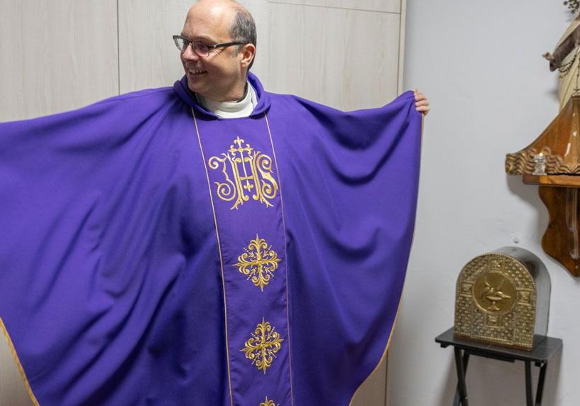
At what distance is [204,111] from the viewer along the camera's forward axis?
183 cm

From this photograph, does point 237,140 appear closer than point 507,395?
Yes

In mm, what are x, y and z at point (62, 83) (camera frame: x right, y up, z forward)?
(-815, 428, 2361)

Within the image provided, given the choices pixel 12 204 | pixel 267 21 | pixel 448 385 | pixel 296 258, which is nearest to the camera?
pixel 12 204

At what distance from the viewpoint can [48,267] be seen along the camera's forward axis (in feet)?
5.30

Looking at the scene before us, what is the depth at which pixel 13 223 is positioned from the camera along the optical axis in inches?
63.0

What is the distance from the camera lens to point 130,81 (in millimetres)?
2423

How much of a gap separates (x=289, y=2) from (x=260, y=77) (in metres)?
0.30

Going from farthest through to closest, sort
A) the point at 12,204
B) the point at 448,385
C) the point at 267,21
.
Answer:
1. the point at 448,385
2. the point at 267,21
3. the point at 12,204

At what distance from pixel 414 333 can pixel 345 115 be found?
4.80 feet

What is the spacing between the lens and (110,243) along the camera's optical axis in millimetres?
1712

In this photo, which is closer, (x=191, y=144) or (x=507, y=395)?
(x=191, y=144)

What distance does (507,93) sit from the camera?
9.39 feet

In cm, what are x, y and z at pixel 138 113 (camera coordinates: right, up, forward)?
(-41, 24, 180)

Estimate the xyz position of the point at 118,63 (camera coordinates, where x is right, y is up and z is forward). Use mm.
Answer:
(-625, 506, 2403)

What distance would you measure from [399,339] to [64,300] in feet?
6.44

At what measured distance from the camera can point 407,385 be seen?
326 centimetres

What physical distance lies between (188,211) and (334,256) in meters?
0.53

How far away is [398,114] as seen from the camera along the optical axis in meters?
2.25

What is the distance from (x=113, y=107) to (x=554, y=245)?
190 cm

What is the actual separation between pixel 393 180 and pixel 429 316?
3.83ft

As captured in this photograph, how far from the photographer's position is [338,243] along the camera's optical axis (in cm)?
204

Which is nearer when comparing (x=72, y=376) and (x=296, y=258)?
(x=72, y=376)
